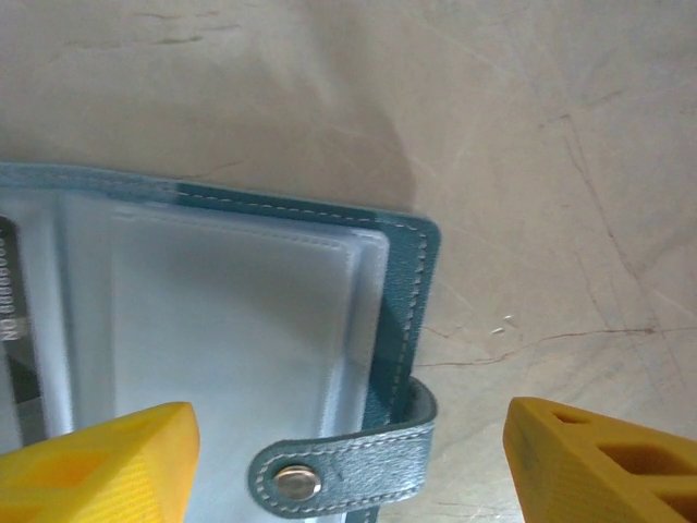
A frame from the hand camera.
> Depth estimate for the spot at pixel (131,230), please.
about 3.9 inches
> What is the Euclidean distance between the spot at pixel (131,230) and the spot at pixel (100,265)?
about 0.4 inches
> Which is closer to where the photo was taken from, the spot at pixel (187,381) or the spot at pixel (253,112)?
the spot at pixel (253,112)
